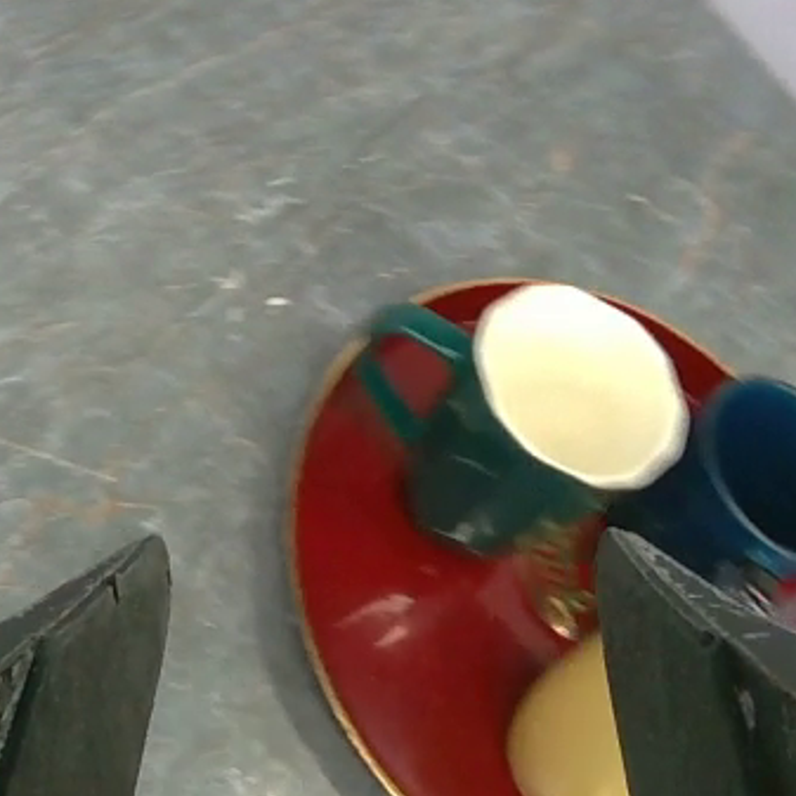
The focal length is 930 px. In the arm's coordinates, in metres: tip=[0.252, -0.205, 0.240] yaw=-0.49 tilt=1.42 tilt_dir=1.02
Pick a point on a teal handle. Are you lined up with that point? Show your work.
Teal handle: pixel (405, 320)
Going straight down, the gripper lands at: (176, 789)
Offset right in the image ≈ 0.051 m
Offset up in the image ≈ 0.149 m
Image right, in the arm's axes = (cos(yaw), sin(yaw)) = (cos(-0.49), sin(-0.49)) = (0.882, -0.471)
Image up, in the arm's axes = (-sin(yaw), cos(yaw)) = (0.471, 0.882)
Move = offset right × image right + offset up × image up = 0.051 × (0.882, -0.471) + 0.149 × (0.471, 0.882) = (0.115, 0.107) m
Goal = tip + move = (0.252, -0.205) + (0.115, 0.107) = (0.367, -0.098) m
Distance to move = √(0.115² + 0.107²) = 0.157 m
Lined up (within 0.02 m)? 0.157 ≥ 0.02, so no
